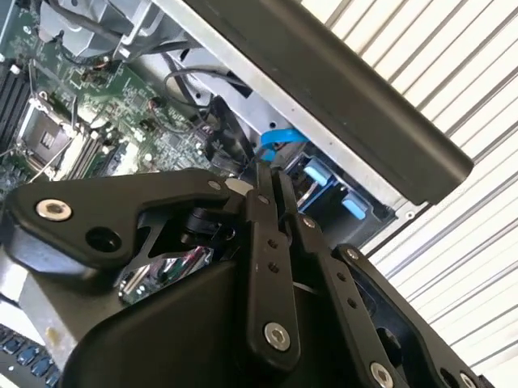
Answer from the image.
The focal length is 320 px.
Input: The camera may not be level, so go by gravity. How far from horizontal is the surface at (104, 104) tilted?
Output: around 5°
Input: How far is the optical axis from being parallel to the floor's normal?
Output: around 23°
